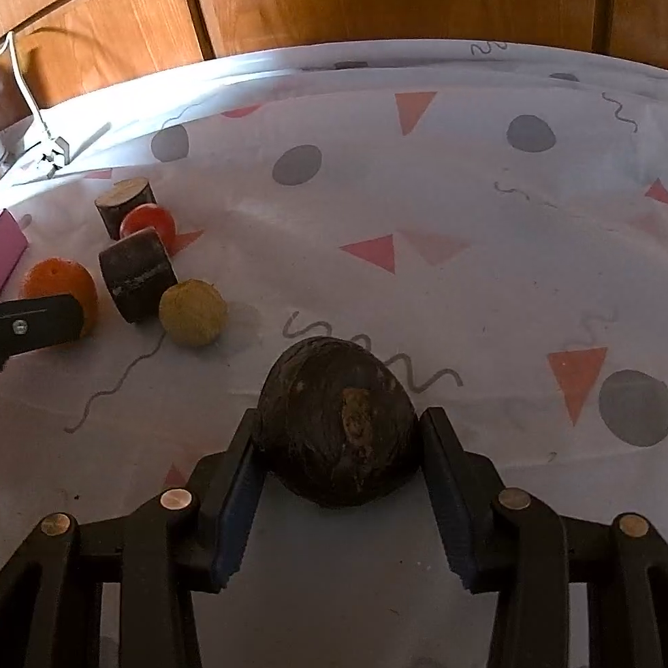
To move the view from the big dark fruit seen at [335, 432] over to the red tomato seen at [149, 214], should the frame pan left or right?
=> Left.
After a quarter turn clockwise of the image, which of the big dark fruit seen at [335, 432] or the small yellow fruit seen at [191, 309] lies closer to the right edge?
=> The small yellow fruit.
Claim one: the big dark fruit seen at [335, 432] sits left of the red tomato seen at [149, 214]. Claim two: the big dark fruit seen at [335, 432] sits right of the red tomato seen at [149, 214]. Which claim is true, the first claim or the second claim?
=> The second claim.
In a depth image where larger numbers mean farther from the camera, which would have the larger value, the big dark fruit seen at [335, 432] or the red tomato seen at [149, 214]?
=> The red tomato.
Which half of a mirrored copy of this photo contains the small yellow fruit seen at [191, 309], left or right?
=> Right.
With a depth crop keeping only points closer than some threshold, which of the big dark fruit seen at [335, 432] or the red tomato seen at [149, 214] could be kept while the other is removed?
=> The big dark fruit.
